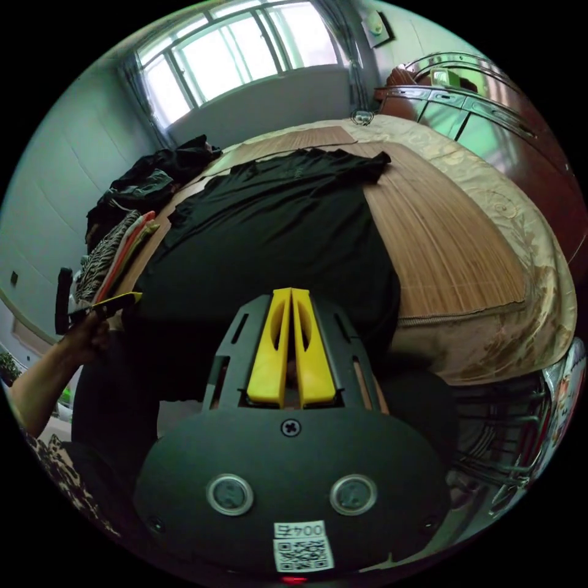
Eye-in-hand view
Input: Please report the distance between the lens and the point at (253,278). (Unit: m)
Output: 0.240 m
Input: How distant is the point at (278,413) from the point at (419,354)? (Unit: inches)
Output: 7.6 in
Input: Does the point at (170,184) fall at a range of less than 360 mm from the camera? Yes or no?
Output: no
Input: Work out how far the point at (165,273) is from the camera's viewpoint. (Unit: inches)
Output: 12.7 in
